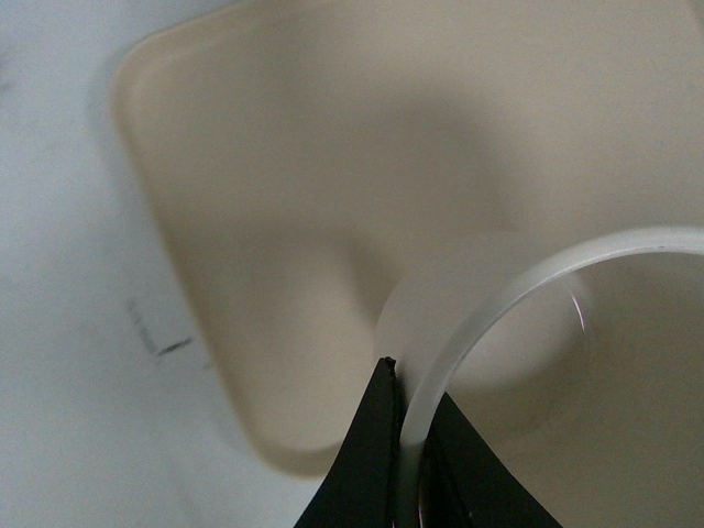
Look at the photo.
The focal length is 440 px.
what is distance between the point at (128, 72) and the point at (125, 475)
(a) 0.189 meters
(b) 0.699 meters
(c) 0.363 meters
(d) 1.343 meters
a

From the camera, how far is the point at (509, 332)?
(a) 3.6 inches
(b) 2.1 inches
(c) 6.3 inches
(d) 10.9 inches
c

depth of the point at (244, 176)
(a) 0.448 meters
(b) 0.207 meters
b

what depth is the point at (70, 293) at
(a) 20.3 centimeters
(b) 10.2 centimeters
a

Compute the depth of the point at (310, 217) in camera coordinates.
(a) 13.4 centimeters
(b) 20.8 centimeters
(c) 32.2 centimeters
b

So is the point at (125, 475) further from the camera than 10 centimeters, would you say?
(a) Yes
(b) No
a

